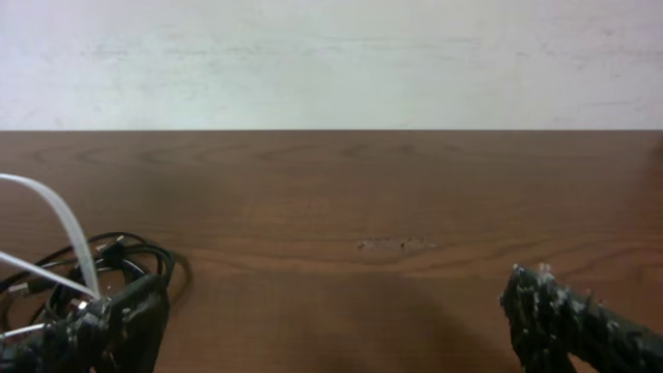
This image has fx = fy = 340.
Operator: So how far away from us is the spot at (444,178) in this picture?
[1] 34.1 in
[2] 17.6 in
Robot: 2
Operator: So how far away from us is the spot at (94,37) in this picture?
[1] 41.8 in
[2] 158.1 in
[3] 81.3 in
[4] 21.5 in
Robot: 4
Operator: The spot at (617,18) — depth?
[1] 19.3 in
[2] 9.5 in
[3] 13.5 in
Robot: 1
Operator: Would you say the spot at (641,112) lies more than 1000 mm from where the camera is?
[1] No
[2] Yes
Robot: 1
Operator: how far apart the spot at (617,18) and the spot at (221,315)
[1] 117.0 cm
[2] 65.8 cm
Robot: 2
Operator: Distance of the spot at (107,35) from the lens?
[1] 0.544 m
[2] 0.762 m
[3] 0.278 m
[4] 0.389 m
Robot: 1
